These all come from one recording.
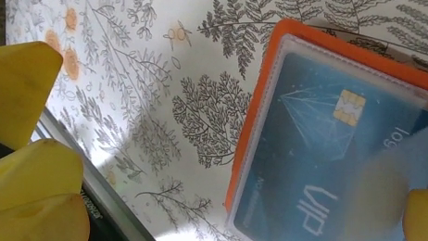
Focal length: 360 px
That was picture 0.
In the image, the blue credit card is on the right.
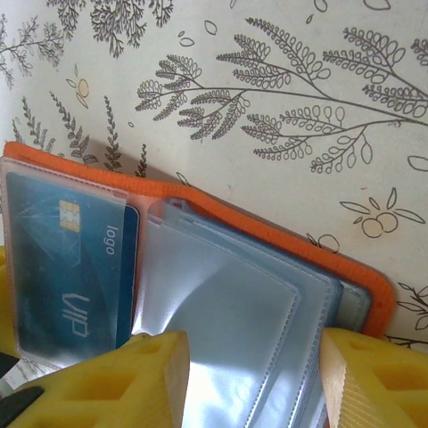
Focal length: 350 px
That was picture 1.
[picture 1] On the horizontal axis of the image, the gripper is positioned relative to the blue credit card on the right.
